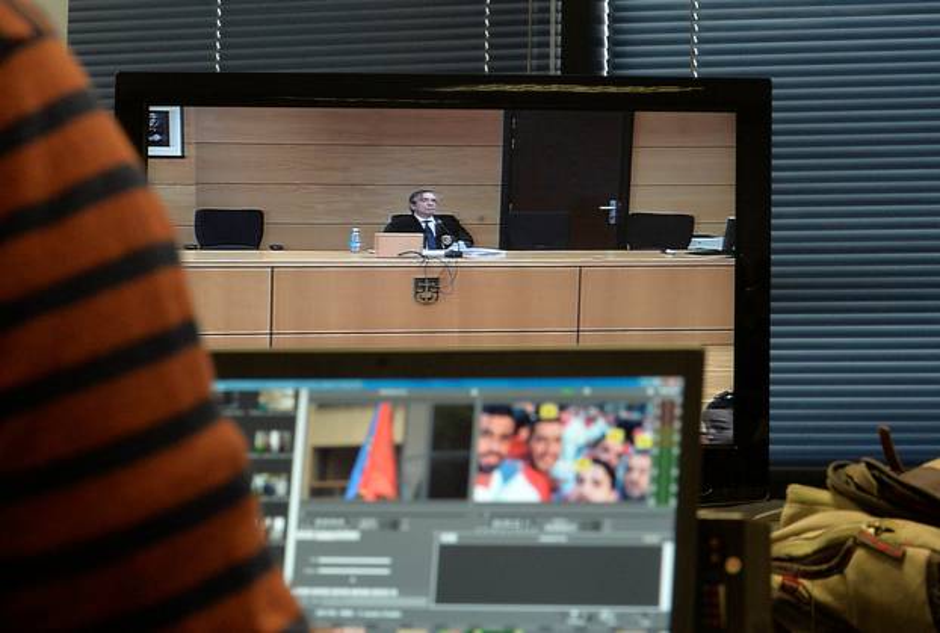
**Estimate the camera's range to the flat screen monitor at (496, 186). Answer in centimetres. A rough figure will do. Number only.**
238

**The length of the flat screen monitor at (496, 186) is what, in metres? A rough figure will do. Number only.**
0.86

